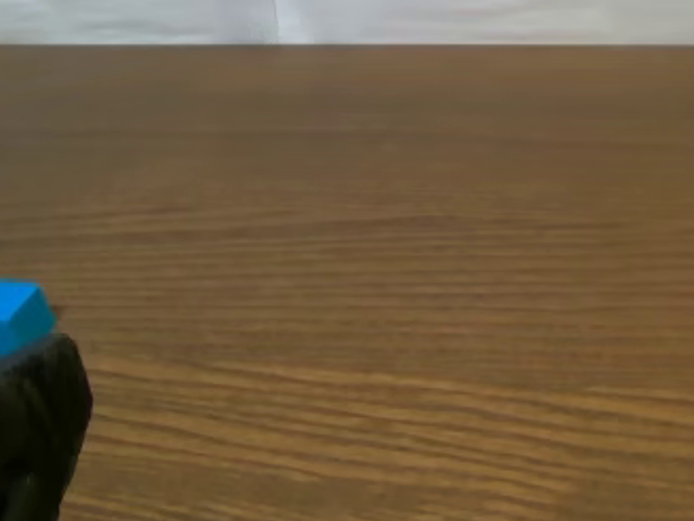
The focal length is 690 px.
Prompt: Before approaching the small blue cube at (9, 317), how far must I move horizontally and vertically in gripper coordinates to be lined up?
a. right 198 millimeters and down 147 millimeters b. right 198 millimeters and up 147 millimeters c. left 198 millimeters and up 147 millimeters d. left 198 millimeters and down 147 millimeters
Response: d

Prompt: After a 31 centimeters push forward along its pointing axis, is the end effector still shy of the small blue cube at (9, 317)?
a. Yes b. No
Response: b

